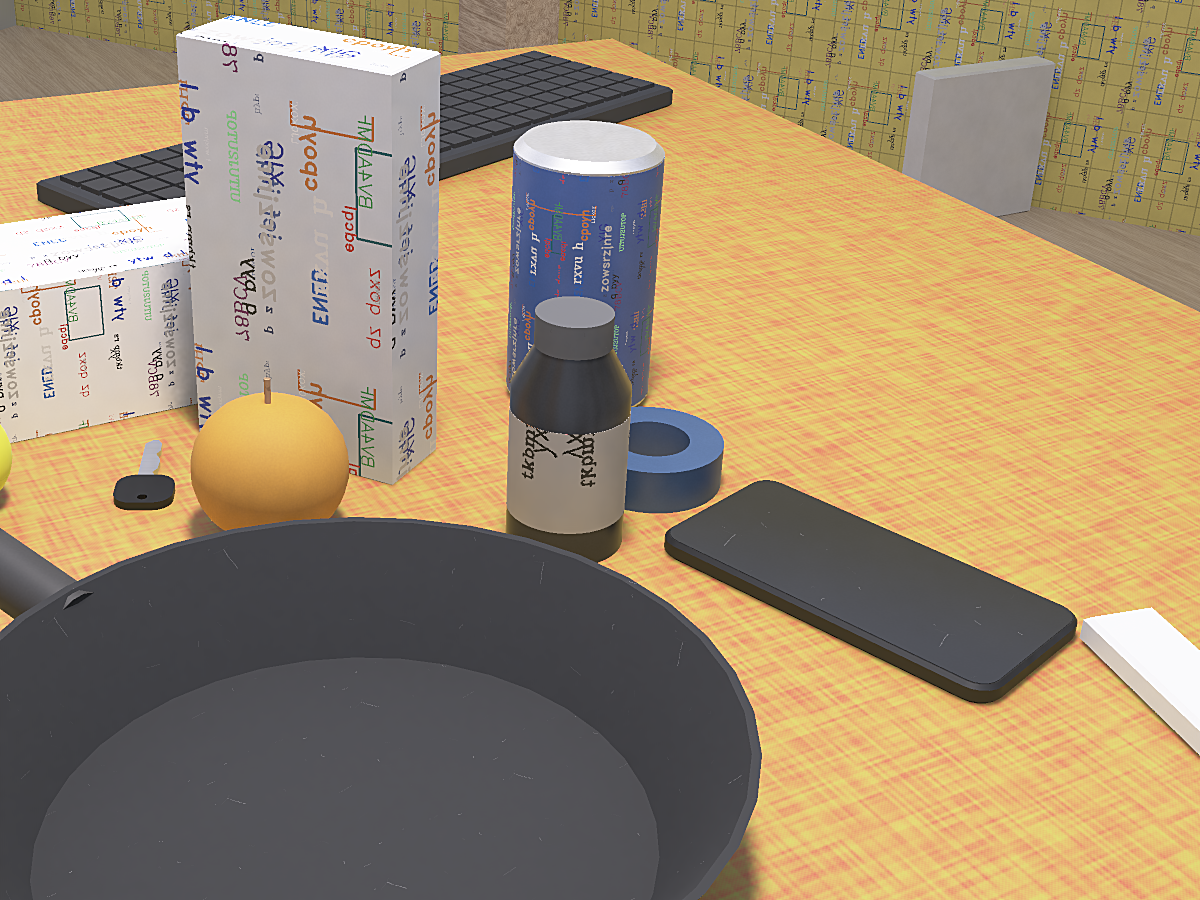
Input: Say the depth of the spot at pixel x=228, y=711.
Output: 22.8 inches.
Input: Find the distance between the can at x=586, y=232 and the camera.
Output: 29.3 inches.
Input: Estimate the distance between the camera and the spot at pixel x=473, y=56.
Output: 52.2 inches.
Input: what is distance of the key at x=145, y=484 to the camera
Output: 28.0 inches.
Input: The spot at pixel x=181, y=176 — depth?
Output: 39.4 inches.
